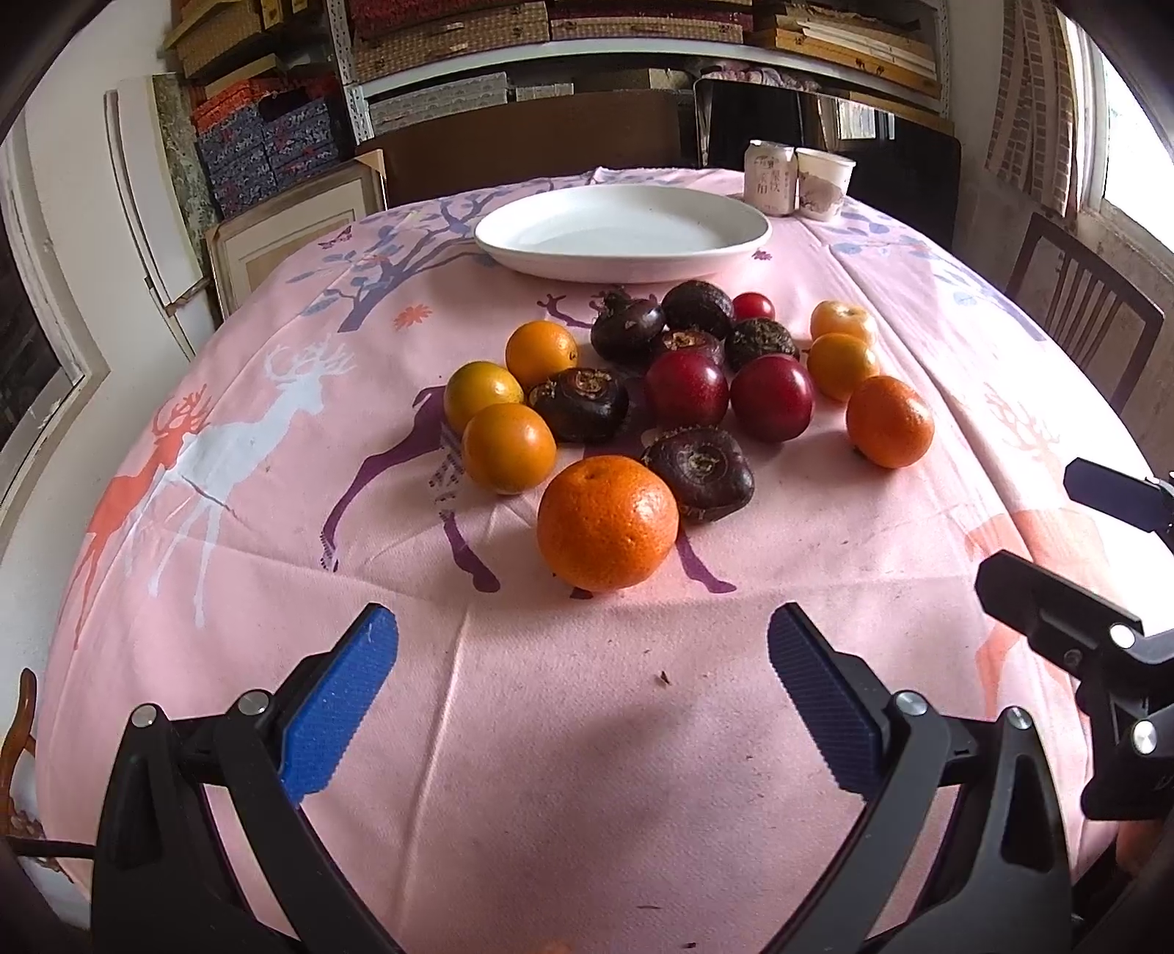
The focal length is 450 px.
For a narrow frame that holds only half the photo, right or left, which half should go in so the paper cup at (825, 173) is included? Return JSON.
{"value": "right"}

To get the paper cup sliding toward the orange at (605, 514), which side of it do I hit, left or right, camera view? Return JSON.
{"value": "right"}

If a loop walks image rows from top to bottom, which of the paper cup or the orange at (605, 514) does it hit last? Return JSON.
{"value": "the orange"}

